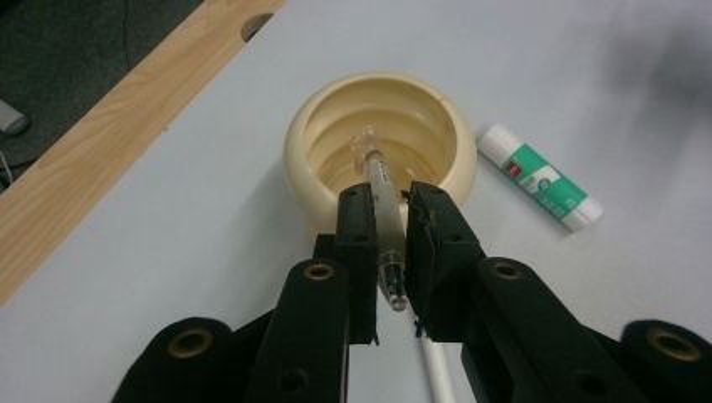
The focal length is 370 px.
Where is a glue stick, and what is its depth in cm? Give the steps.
Pixel: (556, 193)
Edges: (486, 134), (591, 222)
Span in pixels = sqrt((591 - 486)^2 + (222 - 134)^2) = 137 px
Physical span: about 9.5 cm
Depth = focal length * physical span / span in pixels = 370 * 9.5 / 137 = 25.7 cm
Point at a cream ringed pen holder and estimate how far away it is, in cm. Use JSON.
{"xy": [387, 101], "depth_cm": 22.1}
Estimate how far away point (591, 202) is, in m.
0.25
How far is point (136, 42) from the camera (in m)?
1.21
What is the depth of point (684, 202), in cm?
27.3
